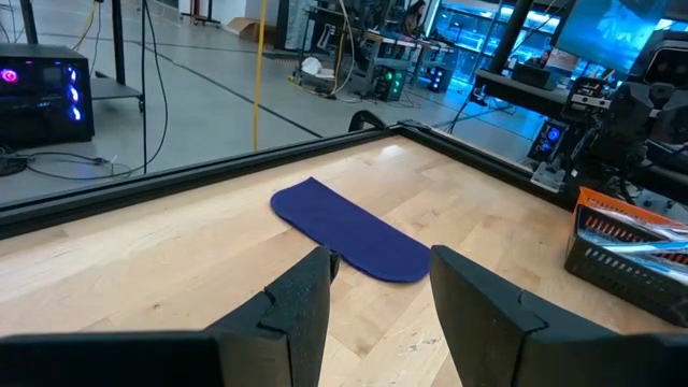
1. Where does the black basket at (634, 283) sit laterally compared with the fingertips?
It comes to 0.311 m to the right.
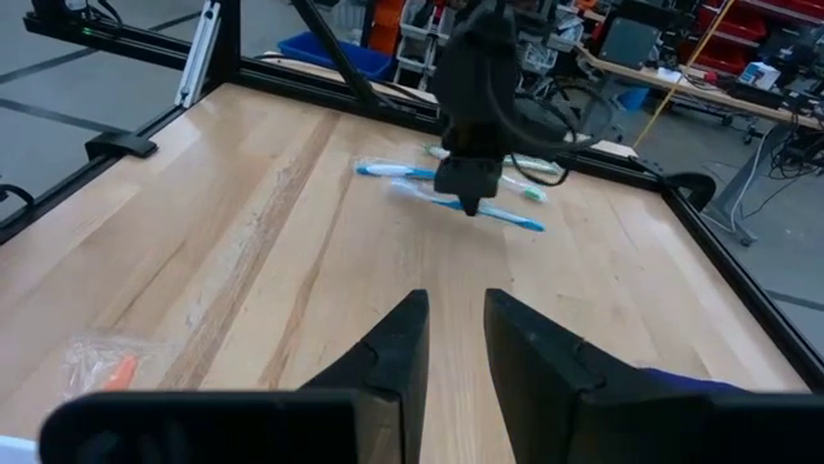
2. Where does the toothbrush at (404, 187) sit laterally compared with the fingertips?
It comes to 0.022 m to the left.
